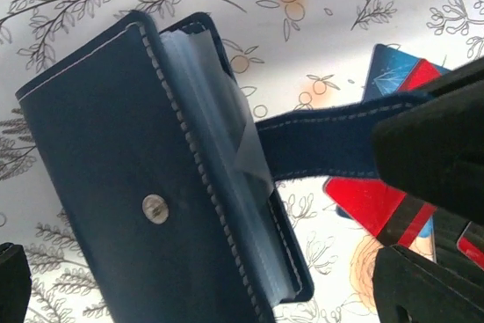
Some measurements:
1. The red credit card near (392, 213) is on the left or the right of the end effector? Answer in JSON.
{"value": "right"}
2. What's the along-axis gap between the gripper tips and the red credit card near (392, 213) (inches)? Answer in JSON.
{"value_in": 3.0}
